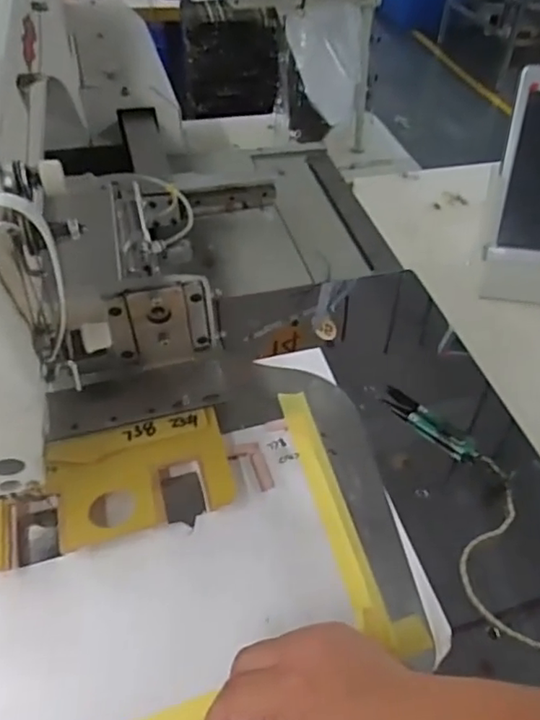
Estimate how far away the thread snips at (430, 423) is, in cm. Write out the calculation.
Opposite edges: (385, 393), (476, 459)
Actual size: about 10.6 cm
Size in pixels = sqrt((476 - 385)^2 + (459 - 393)^2) = 112 px
Focal length: about 580 px
Depth = focal length * actual size / size in pixels = 580 * 10.6 / 112 = 54.9 cm
